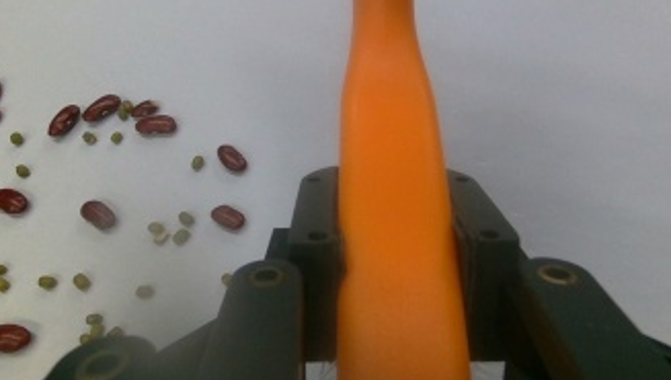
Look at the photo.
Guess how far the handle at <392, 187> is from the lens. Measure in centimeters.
It's about 8.5 centimeters away.
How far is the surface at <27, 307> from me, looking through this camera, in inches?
Its depth is about 6.1 inches.
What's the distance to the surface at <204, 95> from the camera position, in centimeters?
Its depth is about 18.9 centimeters.
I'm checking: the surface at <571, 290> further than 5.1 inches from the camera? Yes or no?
No
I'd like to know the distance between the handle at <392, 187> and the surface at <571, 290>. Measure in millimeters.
Approximately 34 millimeters.
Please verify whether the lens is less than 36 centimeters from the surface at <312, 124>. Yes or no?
Yes
